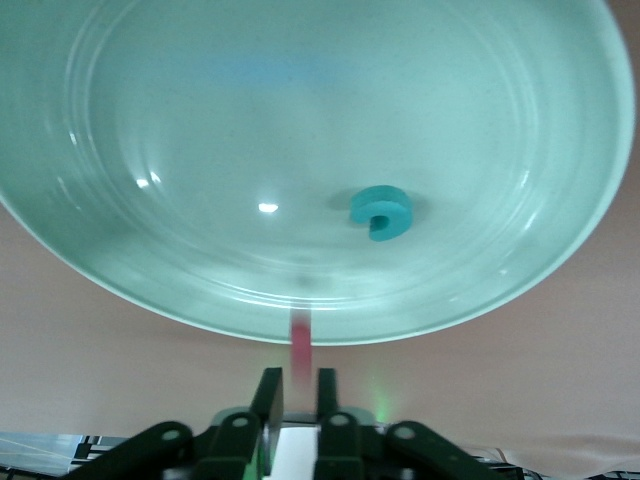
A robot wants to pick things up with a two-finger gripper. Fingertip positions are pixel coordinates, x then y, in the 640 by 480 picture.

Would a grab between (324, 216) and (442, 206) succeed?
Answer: Yes

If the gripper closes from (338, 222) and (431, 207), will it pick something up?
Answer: Yes

